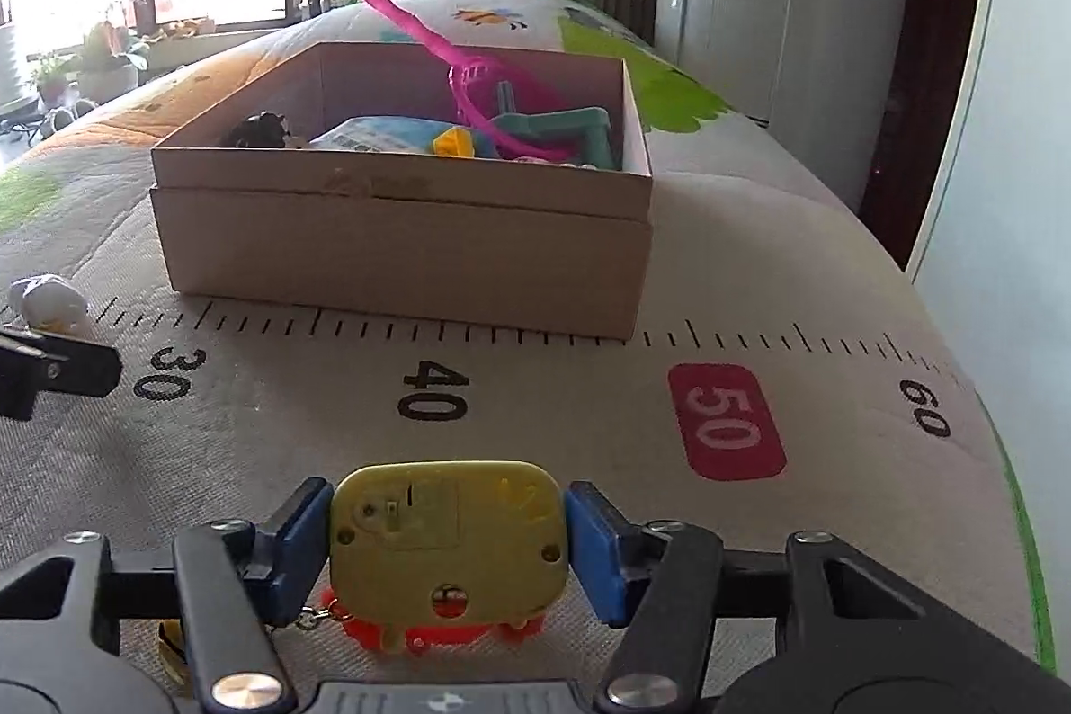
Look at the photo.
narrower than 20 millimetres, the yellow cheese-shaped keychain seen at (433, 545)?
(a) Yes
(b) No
b
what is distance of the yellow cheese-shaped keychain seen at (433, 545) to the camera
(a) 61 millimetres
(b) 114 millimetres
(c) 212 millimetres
b
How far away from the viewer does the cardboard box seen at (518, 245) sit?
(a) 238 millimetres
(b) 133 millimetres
a
